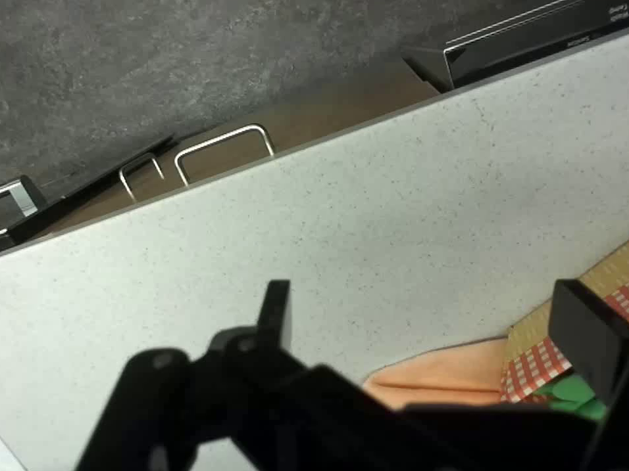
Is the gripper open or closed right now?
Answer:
Open
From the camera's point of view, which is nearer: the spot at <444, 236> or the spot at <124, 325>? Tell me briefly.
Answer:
The spot at <444, 236> is closer to the camera.
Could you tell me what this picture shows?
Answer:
A robot's wrist camera looks down at a speckled white countertop, with metal-handled drawers below its edge and an orange cloth and a checked, fabric-like item near the gripper.
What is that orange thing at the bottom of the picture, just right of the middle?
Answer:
A piece of cloth
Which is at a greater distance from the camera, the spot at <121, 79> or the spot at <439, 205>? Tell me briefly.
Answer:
The spot at <121, 79> is more distant.
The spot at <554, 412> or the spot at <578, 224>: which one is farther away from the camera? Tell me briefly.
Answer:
The spot at <578, 224> is the farther one.
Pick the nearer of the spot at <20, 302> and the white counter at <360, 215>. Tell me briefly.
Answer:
The white counter at <360, 215>, it seems.
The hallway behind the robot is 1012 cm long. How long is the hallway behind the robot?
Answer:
1012 cm
